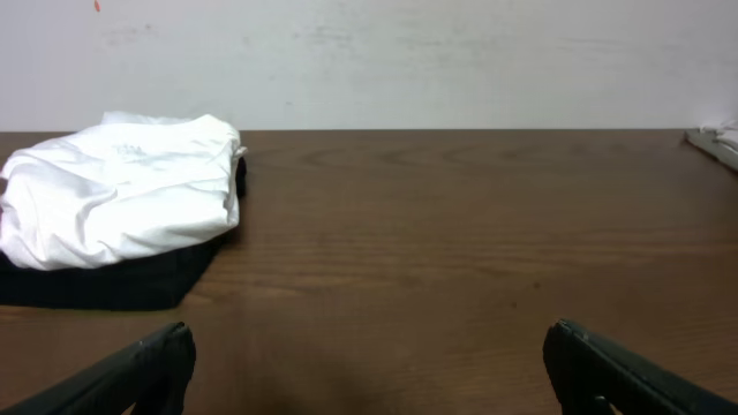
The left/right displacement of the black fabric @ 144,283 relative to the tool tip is 18.0 centimeters left.
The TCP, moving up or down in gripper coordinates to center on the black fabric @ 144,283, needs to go 11.1 centimeters down.
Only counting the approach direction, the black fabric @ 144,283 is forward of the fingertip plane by 16.8 centimeters.
